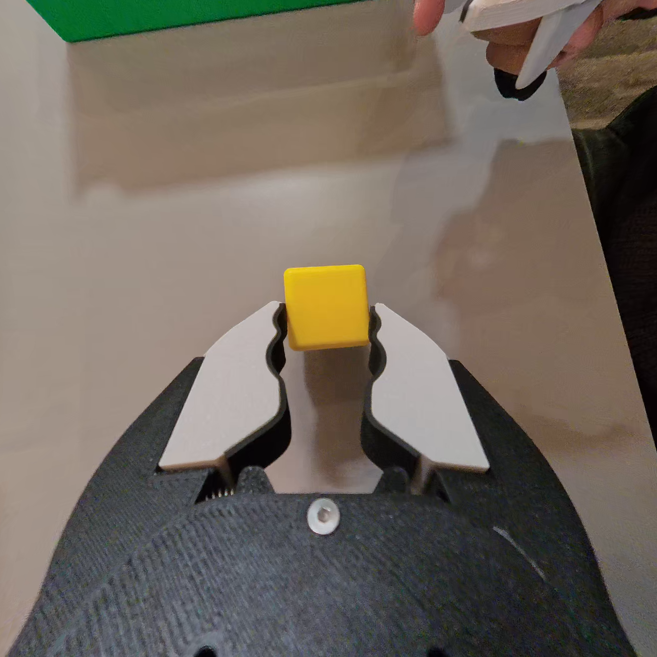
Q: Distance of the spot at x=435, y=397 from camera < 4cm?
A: No.
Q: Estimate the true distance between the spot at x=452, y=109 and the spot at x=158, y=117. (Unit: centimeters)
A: 22.8cm.
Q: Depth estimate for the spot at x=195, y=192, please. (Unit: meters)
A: 0.206m.
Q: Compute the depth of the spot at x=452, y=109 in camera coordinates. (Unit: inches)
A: 8.3in.
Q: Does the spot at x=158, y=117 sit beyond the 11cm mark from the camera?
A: Yes.
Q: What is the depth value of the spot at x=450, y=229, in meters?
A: 0.200m.
